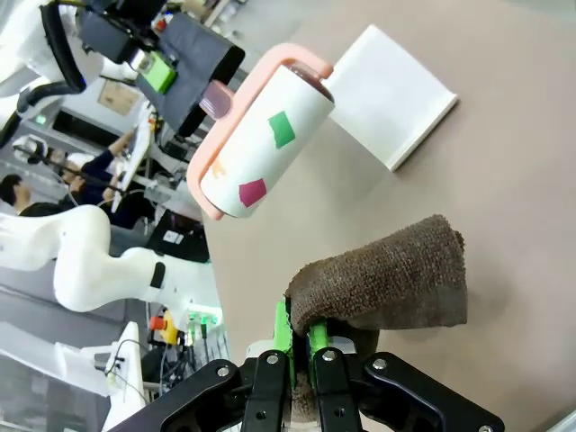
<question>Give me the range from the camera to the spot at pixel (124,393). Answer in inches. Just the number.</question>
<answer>31.7</answer>
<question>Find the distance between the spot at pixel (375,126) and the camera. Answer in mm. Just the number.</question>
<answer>323</answer>
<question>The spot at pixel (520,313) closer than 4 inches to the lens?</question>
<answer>No.</answer>
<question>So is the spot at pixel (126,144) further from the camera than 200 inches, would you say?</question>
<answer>No.</answer>
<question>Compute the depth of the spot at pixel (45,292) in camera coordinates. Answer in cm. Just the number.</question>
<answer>265.0</answer>
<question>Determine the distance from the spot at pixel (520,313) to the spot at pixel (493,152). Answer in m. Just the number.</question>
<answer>0.142</answer>
